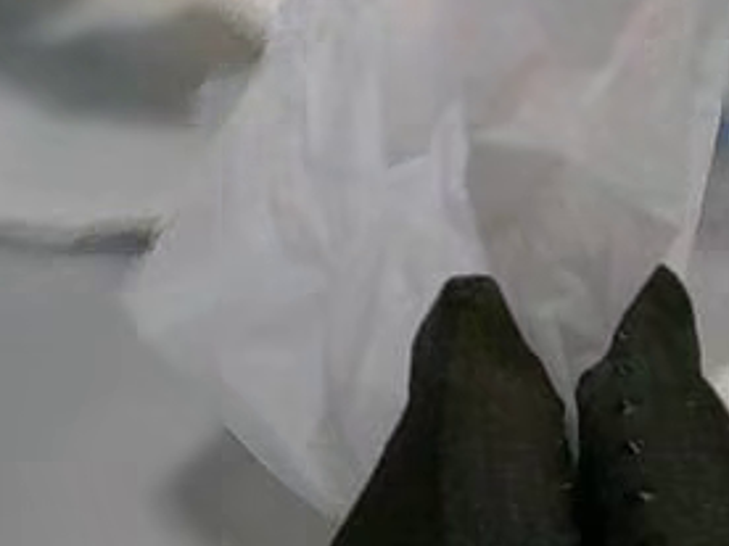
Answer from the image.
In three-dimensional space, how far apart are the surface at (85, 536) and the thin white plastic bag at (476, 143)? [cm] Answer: 7.8 centimetres.
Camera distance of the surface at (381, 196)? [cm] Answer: 12.5 centimetres.
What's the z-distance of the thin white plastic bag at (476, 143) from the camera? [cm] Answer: 11.4 centimetres.
